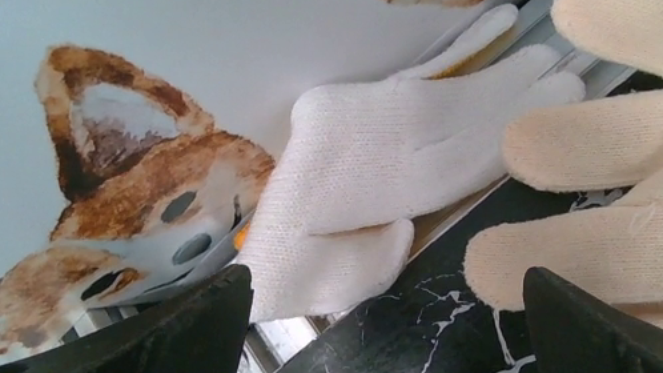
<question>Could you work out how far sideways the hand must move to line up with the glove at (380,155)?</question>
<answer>left 3mm</answer>
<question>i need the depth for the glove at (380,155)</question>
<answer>195mm</answer>
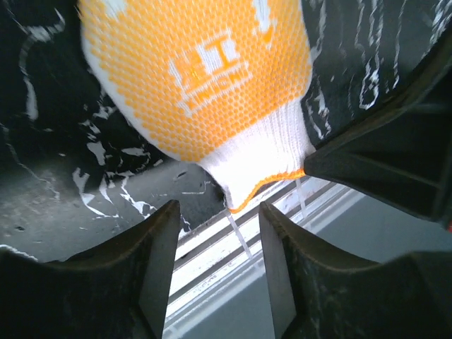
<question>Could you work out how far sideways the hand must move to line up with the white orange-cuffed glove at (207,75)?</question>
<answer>left 7mm</answer>
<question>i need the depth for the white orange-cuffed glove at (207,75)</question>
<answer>149mm</answer>
